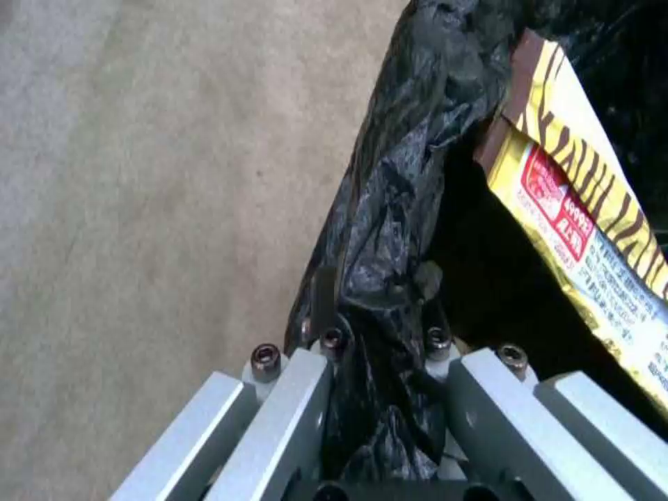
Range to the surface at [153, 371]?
That's 35.4 centimeters.
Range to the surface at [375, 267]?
That's 10.2 centimeters.
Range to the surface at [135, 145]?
That's 41.9 centimeters.
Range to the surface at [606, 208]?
That's 11.9 centimeters.
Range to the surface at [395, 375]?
That's 9.1 centimeters.
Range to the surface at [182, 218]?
That's 41.0 centimeters.
